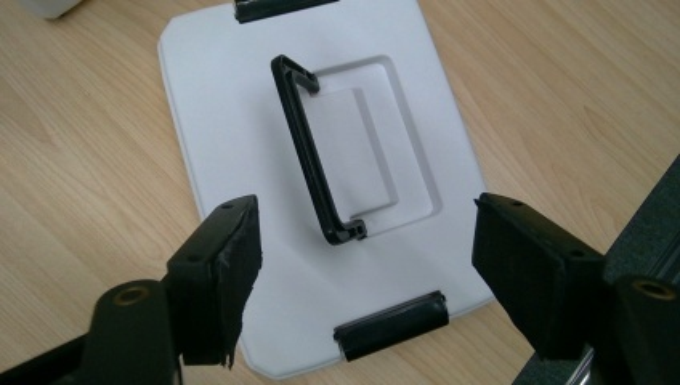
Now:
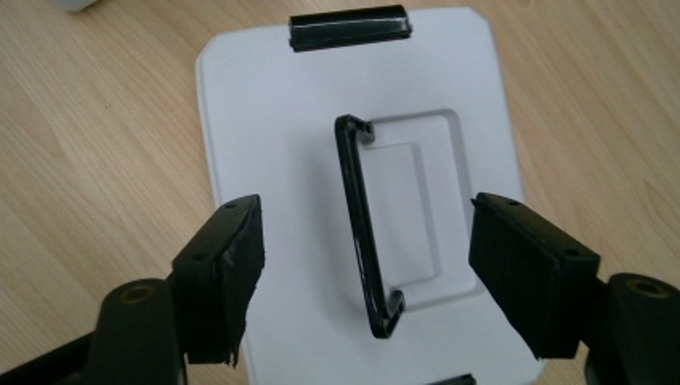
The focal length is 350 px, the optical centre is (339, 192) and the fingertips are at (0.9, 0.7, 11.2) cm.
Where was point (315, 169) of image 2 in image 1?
[266, 122]
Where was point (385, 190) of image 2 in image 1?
[334, 130]
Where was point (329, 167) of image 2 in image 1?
[278, 118]
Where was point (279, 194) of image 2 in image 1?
[241, 152]
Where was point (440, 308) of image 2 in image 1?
[401, 232]
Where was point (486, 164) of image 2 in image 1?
[424, 98]
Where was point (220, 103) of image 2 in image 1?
[180, 73]
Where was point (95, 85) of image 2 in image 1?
[74, 79]
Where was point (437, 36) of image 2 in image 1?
out of view
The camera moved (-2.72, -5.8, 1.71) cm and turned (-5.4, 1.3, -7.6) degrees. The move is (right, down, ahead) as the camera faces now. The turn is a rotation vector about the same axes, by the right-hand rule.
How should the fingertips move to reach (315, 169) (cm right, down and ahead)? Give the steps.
Same point in image 1: (266, 122)
Lens distortion: small
Corrected for the turn = (266, 122) rotated by (5.4, -1.3, 7.6) degrees = (268, 77)
Disparity in y = 77 - 169 = -92 px
Pixels from centre = 77 - 192 = -115 px
Depth = (focal length · move down - pixels from centre · move ahead) / disparity = (350 · (-5.8) - (-115) · 1.71) / (-92) = (-2030 - (-196.65)) / (-92) = -1833.35 / (-92) = 19.9 cm
Right of the camera = (x - centre x) · depth / focal length = (315 - 339) · 19.9 / 350 = -1.4 cm
Down from the camera = (y - centre y) · depth / focal length = (169 - 192) · 19.9 / 350 = -1.3 cm
From the fingertips = (right, down, depth) - fingertips = (-1.4, -1.3, 19.9) - (0.9, 0.7, 11.2) = (-2.3, -2.0, 8.7) cm
Between the fingers? no
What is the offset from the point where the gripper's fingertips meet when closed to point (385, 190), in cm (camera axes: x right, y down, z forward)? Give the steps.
Same point in image 1: (334, 130)
Lens distortion: small
Corrected for the turn = (334, 130) rotated by (5.4, -1.3, 7.6) degrees = (337, 95)
Disparity in y = 95 - 190 = -95 px
Pixels from centre = 95 - 192 = -97 px
Depth = (focal length · move down - pixels from centre · move ahead) / disparity = (350 · (-5.8) - (-97) · 1.71) / (-95) = (-2030 - (-165.87)) / (-95) = -1864.13 / (-95) = 19.6 cm
Right of the camera = (x - centre x) · depth / focal length = (385 - 339) · 19.6 / 350 = 2.6 cm
Down from the camera = (y - centre y) · depth / focal length = (190 - 192) · 19.6 / 350 = -0.1 cm
From the fingertips = (right, down, depth) - fingertips = (2.6, -0.1, 19.6) - (0.9, 0.7, 11.2) = (1.7, -0.8, 8.4) cm
Between the fingers? no
